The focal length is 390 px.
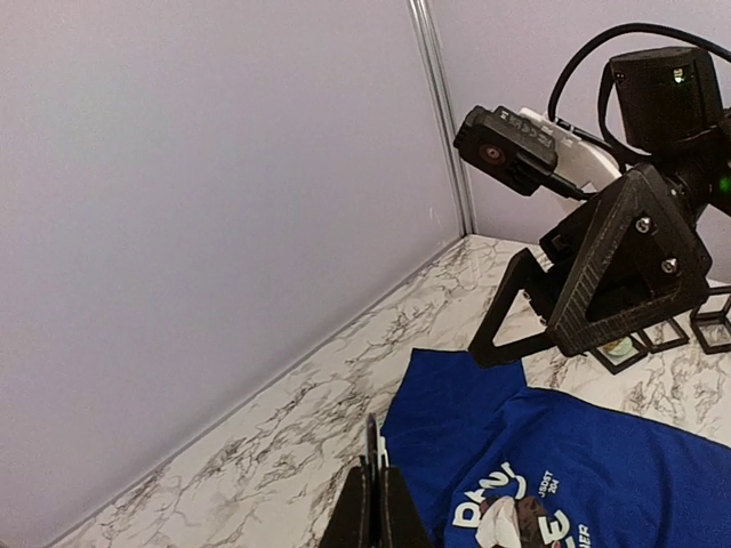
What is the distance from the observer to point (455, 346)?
0.586 m

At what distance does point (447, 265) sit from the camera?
2.652 ft

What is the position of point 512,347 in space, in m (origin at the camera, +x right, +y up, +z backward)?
(0.080, -0.038, -0.209)

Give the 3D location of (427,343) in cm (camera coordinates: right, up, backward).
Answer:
(8.8, -9.9, -61.4)

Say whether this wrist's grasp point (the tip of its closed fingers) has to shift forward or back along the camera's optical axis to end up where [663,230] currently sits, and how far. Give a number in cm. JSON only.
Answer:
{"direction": "forward", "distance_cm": 3.5}

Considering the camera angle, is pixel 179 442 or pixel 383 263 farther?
pixel 383 263

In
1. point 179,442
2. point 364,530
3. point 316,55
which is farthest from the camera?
point 316,55

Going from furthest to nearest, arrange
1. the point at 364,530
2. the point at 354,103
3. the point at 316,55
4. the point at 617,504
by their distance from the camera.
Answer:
the point at 354,103 → the point at 316,55 → the point at 617,504 → the point at 364,530

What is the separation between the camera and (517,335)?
564 millimetres

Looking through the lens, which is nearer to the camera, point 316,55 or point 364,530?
point 364,530

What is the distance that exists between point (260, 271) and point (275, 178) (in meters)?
0.151

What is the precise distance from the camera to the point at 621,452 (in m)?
0.338

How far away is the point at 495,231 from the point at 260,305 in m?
0.582

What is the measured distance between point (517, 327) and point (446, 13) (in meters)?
0.655

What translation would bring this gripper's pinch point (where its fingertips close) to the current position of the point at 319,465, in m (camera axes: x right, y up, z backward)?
(-0.071, -0.183, -0.362)

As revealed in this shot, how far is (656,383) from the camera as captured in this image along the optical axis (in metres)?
0.398

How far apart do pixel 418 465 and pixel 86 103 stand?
24.41 inches

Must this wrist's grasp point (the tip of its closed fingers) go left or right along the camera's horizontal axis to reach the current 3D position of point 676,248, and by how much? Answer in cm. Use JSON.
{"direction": "right", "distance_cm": 12.6}

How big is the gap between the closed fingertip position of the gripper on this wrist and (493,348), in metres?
0.133

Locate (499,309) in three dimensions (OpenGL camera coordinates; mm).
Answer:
(73, -16, -213)

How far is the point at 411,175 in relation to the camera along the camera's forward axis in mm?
797

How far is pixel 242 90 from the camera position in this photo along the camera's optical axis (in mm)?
518

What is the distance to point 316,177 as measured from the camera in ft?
2.107

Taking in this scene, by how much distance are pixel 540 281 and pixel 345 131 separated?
0.539 m

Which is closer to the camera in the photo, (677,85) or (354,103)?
(677,85)

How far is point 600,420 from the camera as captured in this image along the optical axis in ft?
1.255

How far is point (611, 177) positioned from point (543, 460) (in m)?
0.324
